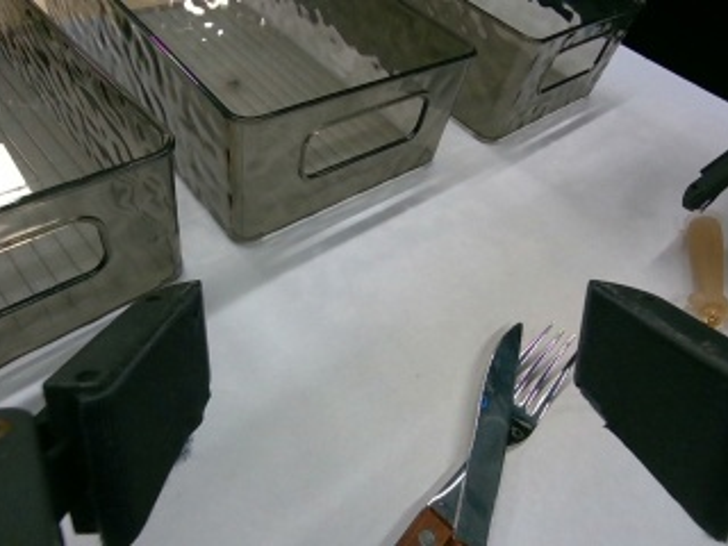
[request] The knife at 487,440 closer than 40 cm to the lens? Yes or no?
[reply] yes
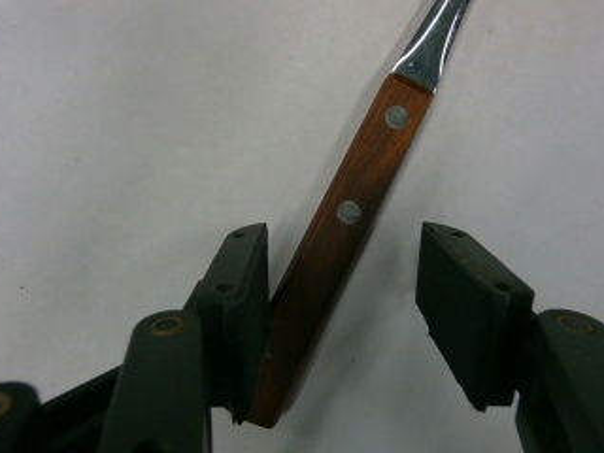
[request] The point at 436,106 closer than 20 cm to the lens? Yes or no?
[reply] yes
